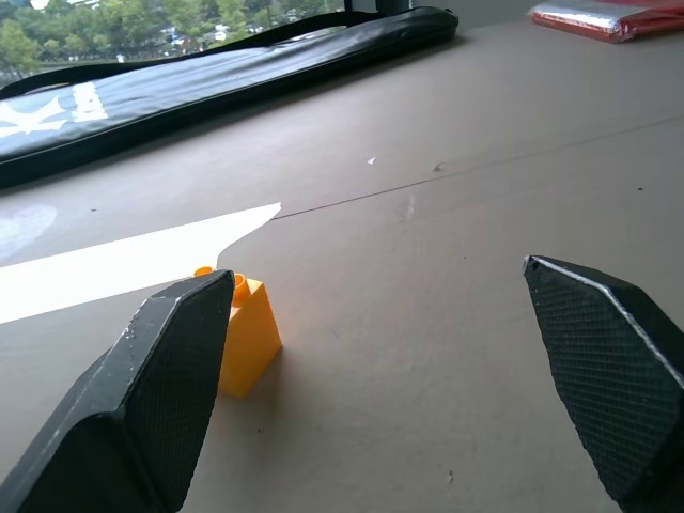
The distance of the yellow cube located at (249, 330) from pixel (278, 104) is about 0.40 m.
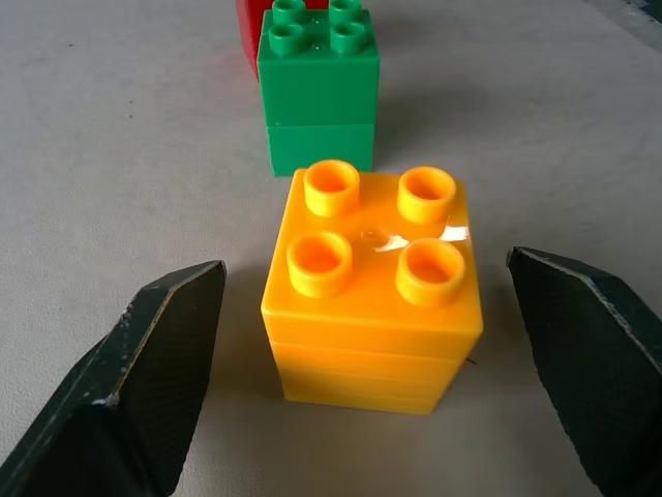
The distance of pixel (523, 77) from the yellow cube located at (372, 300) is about 0.15 m.
